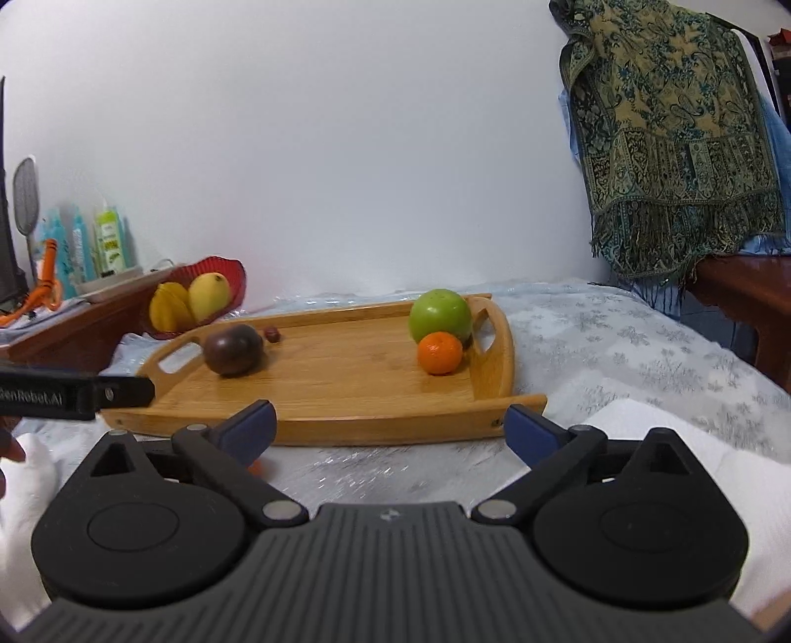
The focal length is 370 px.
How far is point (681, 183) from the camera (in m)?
0.527
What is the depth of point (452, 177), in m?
0.707
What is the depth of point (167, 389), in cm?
33.0
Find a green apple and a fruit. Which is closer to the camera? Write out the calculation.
Green apple: at (440, 309), depth ≈ 31.8 cm
Fruit: at (440, 351), depth ≈ 28.9 cm
Compare the depths: 28.9 < 31.8
Closer: fruit
